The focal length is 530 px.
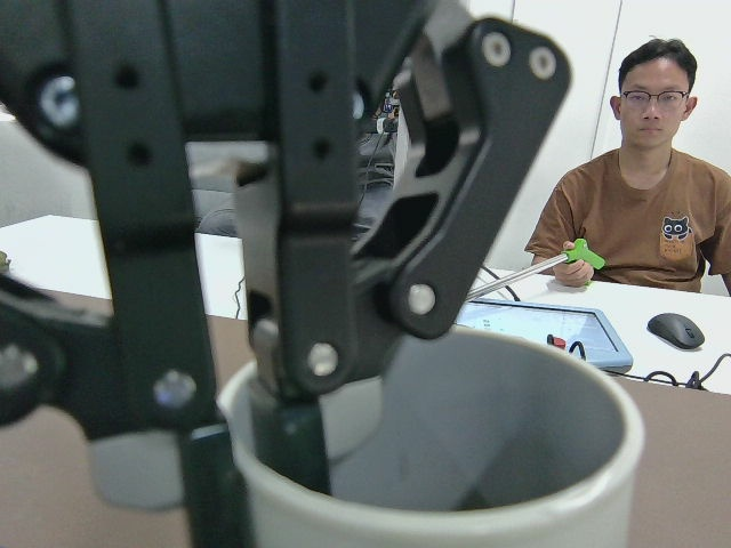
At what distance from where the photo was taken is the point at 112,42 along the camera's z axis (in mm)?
71

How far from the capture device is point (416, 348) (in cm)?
15.2

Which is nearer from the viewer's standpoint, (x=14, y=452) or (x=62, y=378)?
(x=62, y=378)

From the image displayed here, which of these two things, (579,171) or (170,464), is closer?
(170,464)

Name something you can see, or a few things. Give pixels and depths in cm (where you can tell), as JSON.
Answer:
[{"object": "tablet", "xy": [548, 325], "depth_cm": 95.1}, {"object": "thin rod", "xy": [537, 268], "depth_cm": 113.2}, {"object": "mouse", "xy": [676, 331], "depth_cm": 97.3}, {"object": "white desk", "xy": [687, 371]}, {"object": "operator", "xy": [644, 217], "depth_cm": 142.3}]

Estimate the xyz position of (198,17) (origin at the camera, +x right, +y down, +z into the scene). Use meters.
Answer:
(-0.024, -0.037, 0.076)

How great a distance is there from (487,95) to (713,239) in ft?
5.225

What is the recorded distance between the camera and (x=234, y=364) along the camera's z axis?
613mm

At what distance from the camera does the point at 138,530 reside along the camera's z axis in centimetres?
38.5

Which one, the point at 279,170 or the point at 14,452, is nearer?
the point at 279,170

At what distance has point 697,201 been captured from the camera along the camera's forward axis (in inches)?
54.78

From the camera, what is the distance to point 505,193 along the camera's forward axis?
0.103 m

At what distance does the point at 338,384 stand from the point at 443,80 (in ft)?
0.197

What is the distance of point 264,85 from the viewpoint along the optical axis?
3.23 inches

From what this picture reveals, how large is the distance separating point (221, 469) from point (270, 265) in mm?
36

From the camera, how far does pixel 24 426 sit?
0.488 meters

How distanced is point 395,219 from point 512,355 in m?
0.058

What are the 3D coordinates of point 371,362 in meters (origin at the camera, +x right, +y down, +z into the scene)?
(0.001, 0.017, 0.099)
